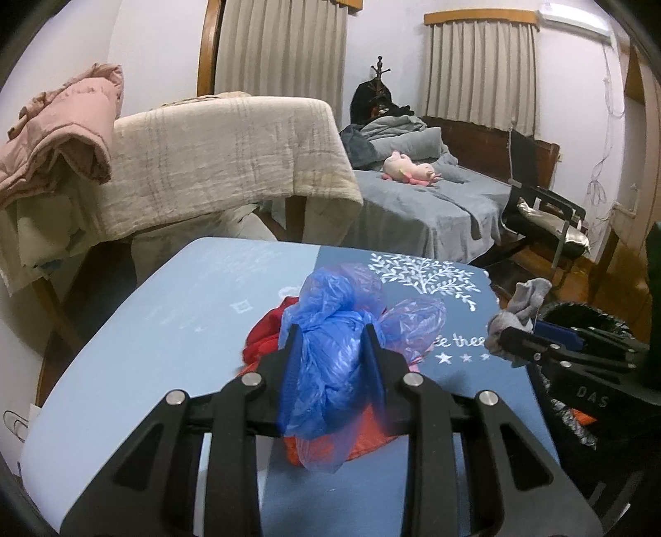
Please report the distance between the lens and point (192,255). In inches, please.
Estimated at 16.6 in.
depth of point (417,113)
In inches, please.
109.0 in or so.
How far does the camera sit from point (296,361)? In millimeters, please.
Its depth is about 97 mm.
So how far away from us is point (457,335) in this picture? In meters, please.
It's 0.286 m away.
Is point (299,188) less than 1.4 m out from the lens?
yes
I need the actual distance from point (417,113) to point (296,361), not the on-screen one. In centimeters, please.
It's about 360.0 cm.
